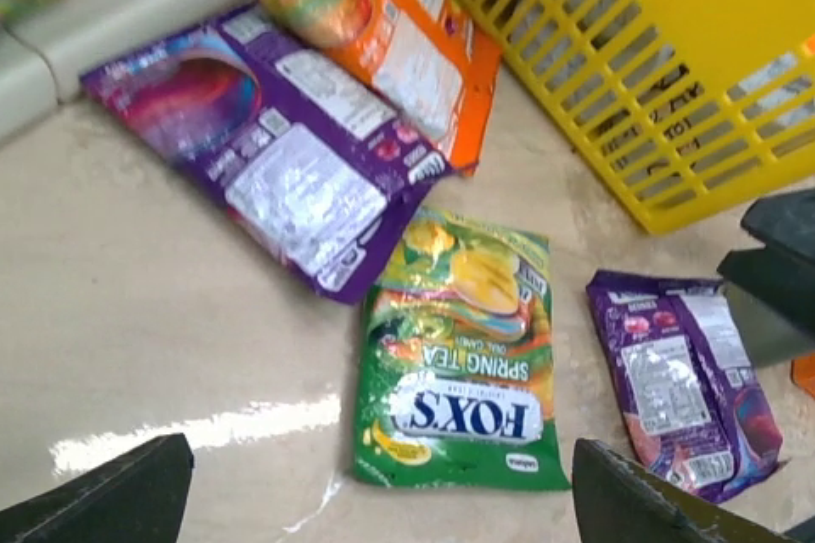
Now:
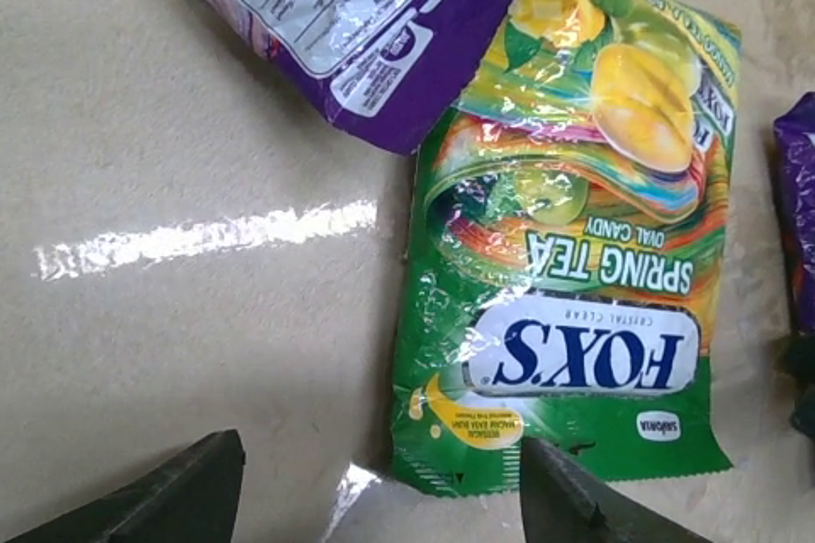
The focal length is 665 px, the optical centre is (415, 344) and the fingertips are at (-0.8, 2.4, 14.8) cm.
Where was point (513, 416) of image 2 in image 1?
[424, 448]
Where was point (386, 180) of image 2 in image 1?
[348, 325]
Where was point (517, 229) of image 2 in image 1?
[416, 344]
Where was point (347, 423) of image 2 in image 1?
[331, 449]
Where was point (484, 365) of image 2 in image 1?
[403, 416]
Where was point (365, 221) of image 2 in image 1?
[339, 345]
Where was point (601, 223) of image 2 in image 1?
[464, 339]
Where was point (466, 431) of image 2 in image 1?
[396, 453]
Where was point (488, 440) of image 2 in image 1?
[409, 459]
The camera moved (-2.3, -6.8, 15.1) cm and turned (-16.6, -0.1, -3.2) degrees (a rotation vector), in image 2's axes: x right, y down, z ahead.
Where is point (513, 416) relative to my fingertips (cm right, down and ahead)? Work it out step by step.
In image 1: (424, 448)
Lens distortion: small
With the camera's turn undone = (424, 448) rotated by (16.6, 0.1, 3.2) degrees = (425, 254)
Parallax in y = 254 - 416 = -162 px
Pixels from centre = 254 - 344 = -90 px
Depth = (focal length × move down - pixels from centre × move ahead) / parallax = (665 × (-6.8) - (-90) × 15.1) / (-162) = (-4522 - (-1359)) / (-162) = -3163 / (-162) = 19.5 cm
Right of the camera = (x - centre x) × depth / focal length = (513 - 415) × 19.5 / 665 = 2.9 cm
Down from the camera = (y - centre y) × depth / focal length = (416 - 344) × 19.5 / 665 = 2.1 cm
From the fingertips = (right, down, depth) - fingertips = (2.9, 2.1, 19.5) - (-0.8, 2.4, 14.8) = (3.7, -0.3, 4.7) cm
Is that point where the fingertips would close? no
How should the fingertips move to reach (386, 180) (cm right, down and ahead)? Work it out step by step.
In image 1: (348, 325)
Lens distortion: small
With the camera's turn undone = (348, 325) rotated by (16.6, 0.1, 3.2) degrees = (352, 121)
Parallax in y = 121 - 180 = -59 px
Pixels from centre = 121 - 344 = -223 px
Depth = (focal length × move down - pixels from centre × move ahead) / parallax = (665 × (-6.8) - (-223) × 15.1) / (-59) = (-4522 - (-3367.3)) / (-59) = -1154.7 / (-59) = 19.6 cm
Right of the camera = (x - centre x) × depth / focal length = (386 - 415) × 19.6 / 665 = -0.9 cm
Down from the camera = (y - centre y) × depth / focal length = (180 - 344) × 19.6 / 665 = -4.8 cm
From the fingertips = (right, down, depth) - fingertips = (-0.9, -4.8, 19.6) - (-0.8, 2.4, 14.8) = (-0.1, -7.2, 4.8) cm
Is that point where the fingertips would close? no
